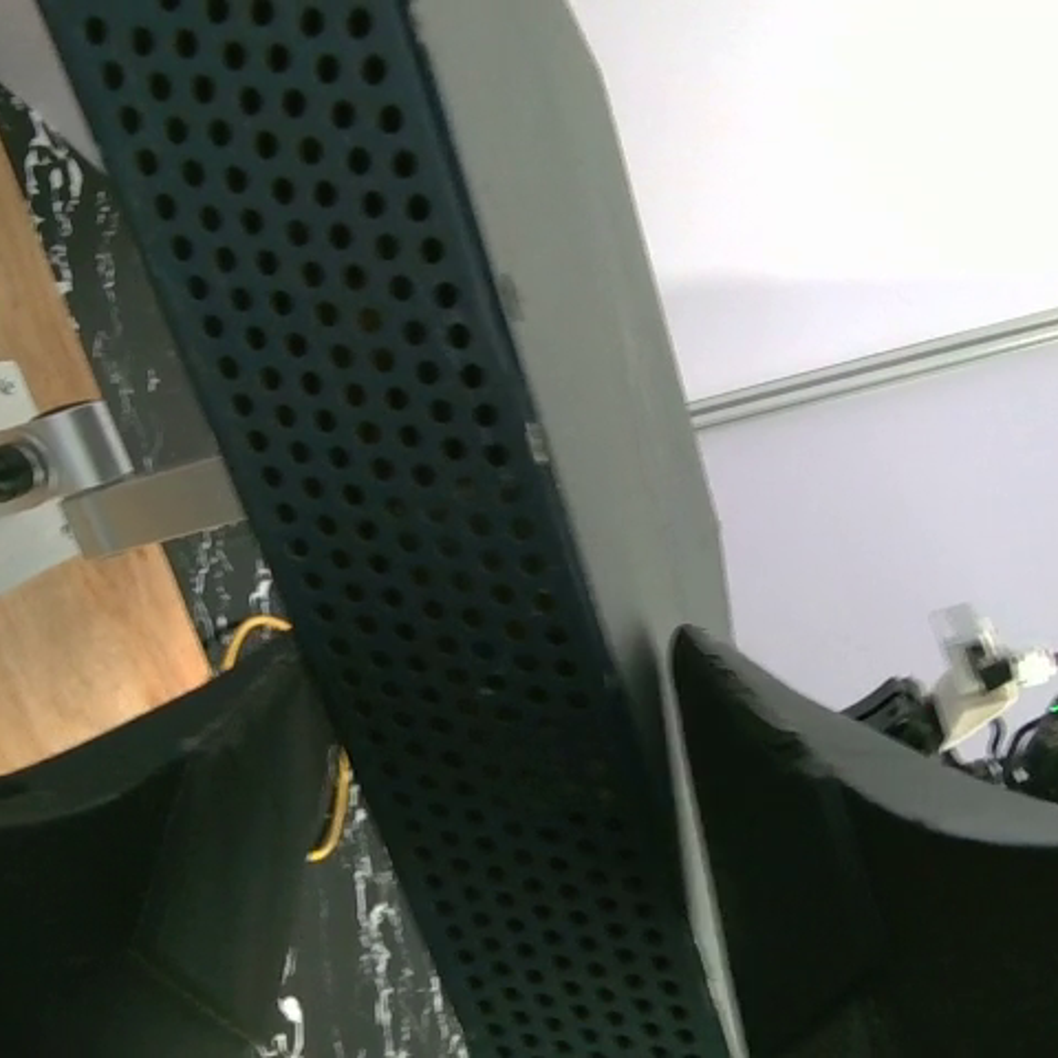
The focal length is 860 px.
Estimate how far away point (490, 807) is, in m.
0.123
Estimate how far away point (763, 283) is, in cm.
81.0
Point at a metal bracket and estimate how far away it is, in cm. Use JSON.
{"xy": [71, 497], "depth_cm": 36.4}
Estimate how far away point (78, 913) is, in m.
0.061
